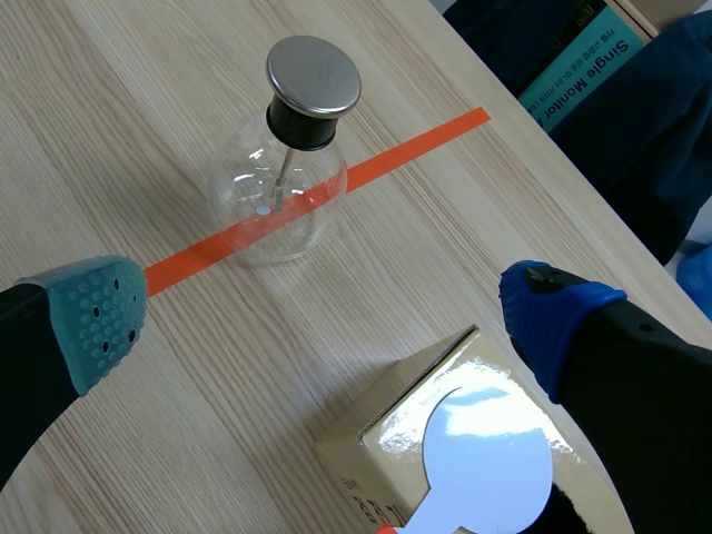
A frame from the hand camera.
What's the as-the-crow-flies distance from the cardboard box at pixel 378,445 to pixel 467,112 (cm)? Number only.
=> 39.3
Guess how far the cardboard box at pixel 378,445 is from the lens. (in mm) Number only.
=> 208
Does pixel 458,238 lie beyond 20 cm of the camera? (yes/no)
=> yes
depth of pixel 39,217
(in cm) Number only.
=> 29.3
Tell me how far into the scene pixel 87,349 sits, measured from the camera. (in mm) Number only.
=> 89
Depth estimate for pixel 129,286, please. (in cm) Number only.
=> 10.0
